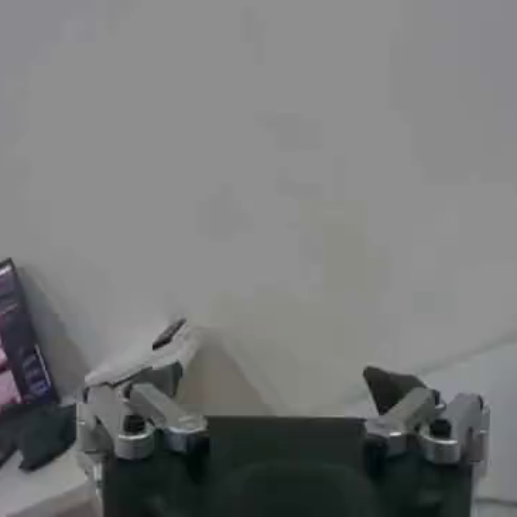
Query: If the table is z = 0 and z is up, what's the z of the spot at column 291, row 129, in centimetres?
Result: Roughly 40.2 cm.
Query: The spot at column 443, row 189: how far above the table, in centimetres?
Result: Roughly 23.1 cm.
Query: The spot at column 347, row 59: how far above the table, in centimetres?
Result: Roughly 44.1 cm.
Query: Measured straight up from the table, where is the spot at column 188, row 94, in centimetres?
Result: Roughly 51.9 cm.
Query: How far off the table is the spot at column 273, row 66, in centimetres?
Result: Roughly 48.6 cm.
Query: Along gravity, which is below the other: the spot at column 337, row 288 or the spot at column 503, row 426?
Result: The spot at column 503, row 426.
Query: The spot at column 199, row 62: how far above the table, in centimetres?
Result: Roughly 54.5 cm.
